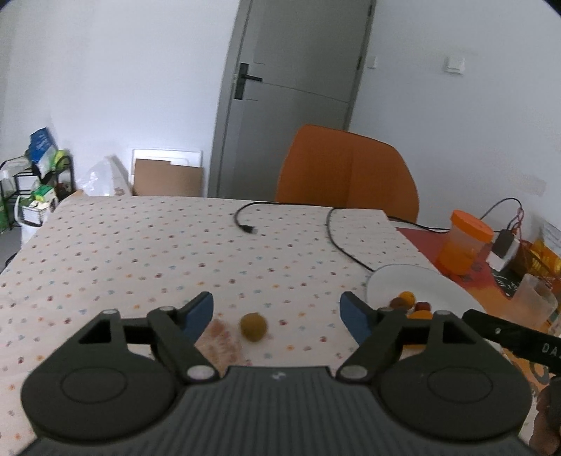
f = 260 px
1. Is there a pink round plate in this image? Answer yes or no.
no
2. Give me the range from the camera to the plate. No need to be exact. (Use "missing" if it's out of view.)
about 33 cm
